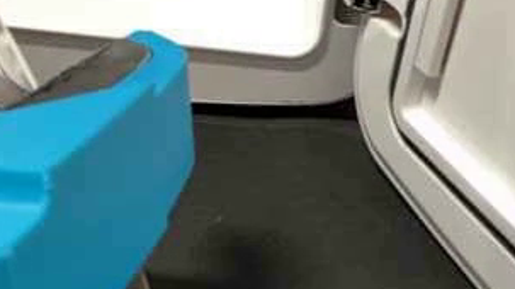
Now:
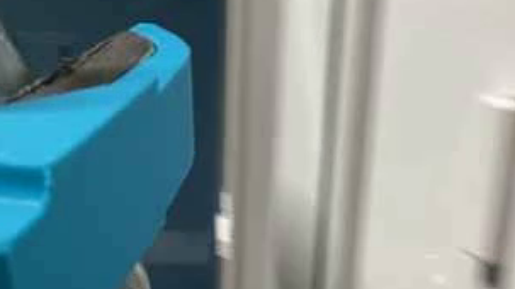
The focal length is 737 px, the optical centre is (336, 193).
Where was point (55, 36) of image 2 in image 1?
out of view
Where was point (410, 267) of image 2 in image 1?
out of view
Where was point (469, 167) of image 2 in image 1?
out of view
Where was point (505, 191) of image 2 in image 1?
out of view
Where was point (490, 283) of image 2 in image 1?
out of view
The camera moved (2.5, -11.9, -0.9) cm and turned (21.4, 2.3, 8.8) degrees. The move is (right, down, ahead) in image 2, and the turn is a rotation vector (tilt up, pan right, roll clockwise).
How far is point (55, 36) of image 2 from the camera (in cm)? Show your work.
Match in image 1: out of view, so can't triangulate
Depth ≈ 40.5 cm
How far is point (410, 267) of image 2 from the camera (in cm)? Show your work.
Match in image 1: out of view, so can't triangulate
Depth ≈ 17.9 cm
